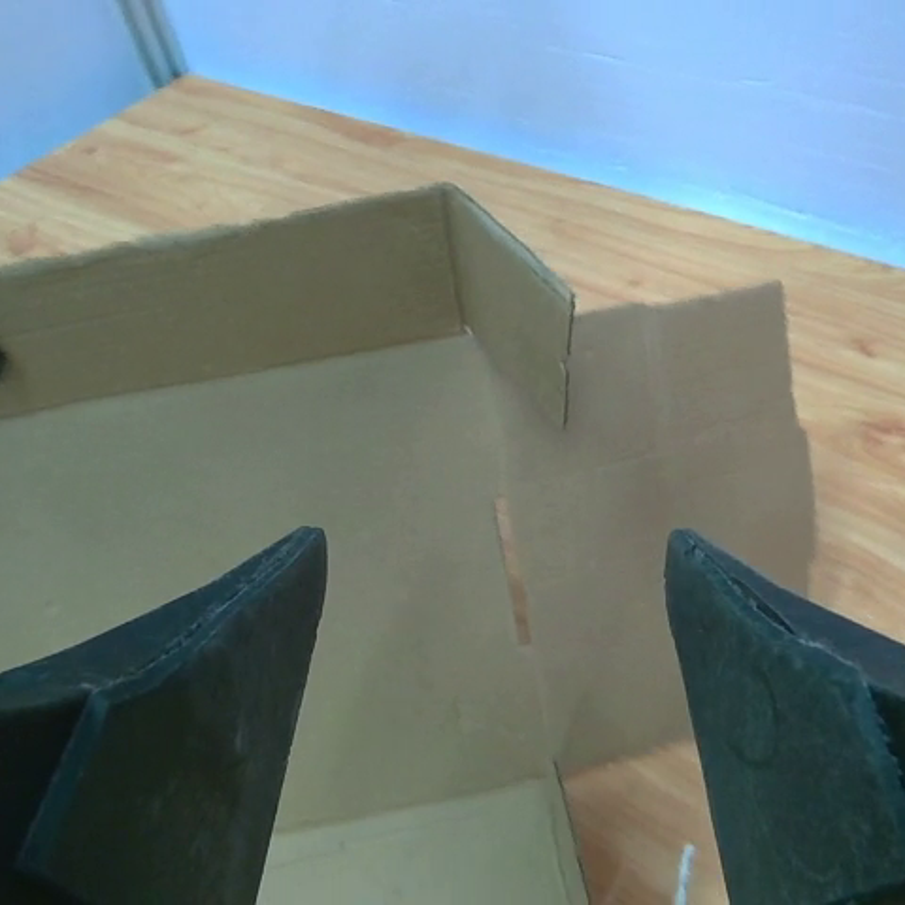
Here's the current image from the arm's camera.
In the photo, the cardboard @ [347, 368] is found to the left of the gripper.
In the pointing direction, the distance still to close between the jaws and the cardboard @ [347, 368] is 102 millimetres.
